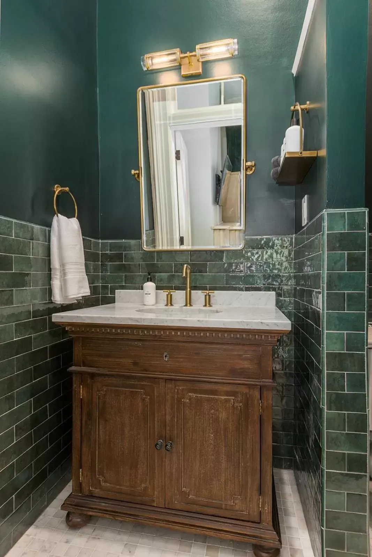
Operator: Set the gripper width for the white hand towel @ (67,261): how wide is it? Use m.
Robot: 0.14
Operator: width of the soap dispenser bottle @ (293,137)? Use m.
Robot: 0.07
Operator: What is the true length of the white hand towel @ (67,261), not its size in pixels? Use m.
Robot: 0.38
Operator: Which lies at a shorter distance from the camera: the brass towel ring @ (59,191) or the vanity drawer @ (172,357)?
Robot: vanity drawer
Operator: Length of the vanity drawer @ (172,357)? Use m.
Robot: 0.67
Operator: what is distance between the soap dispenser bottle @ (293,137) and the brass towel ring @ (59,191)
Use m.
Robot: 1.02
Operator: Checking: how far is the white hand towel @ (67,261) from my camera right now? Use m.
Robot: 1.62
